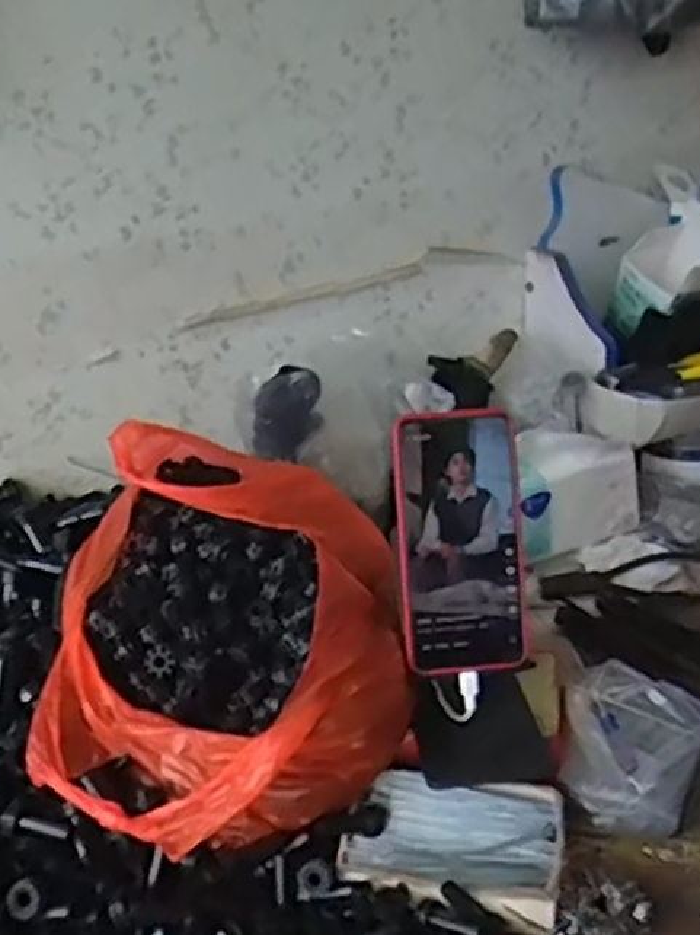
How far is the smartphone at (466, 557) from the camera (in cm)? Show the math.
Edges: (447, 412), (469, 673)
Real span parallel to the image plane ≈ 16.4 cm
Span in pixels = sqrt((469 - 447)^2 + (673 - 412)^2) = 262 px
Focal length ≈ 930 px
Depth = focal length * real span / span in pixels = 930 * 16.4 / 262 = 58.2 cm
